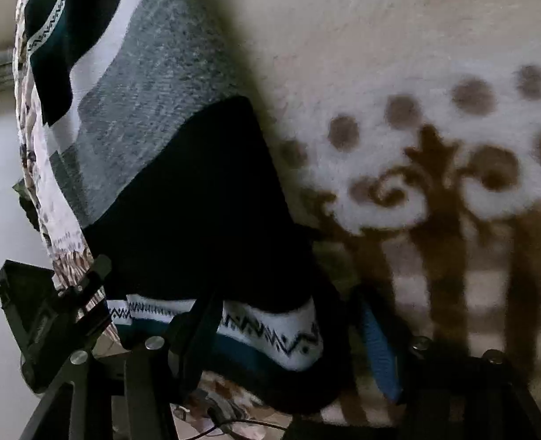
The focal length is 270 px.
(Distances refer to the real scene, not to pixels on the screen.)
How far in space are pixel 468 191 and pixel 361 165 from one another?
0.143ft

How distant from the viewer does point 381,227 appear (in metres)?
0.11

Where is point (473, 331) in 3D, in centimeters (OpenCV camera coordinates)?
(9.5, 5.3, 9.4)

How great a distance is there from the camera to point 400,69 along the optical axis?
0.260 ft

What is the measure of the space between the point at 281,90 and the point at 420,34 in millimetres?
63

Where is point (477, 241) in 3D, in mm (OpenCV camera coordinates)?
(80, 8, 83)

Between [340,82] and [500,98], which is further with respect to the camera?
[340,82]

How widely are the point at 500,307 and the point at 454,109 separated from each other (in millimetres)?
87

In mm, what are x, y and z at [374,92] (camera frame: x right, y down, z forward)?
(38, -48, 88)

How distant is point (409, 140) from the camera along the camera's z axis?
0.09 metres

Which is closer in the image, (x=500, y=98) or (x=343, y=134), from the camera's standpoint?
(x=500, y=98)

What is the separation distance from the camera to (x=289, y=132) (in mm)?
113

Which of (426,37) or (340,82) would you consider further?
(340,82)

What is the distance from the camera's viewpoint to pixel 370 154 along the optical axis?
3.84 inches

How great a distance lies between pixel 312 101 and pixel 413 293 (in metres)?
0.09

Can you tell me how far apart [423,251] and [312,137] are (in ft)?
0.22

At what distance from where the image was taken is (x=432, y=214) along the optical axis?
0.09 meters

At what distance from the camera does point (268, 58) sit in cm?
10.5

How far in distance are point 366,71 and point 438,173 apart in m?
0.05

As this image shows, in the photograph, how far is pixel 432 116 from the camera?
78 mm

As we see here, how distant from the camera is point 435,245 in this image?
3.72 inches
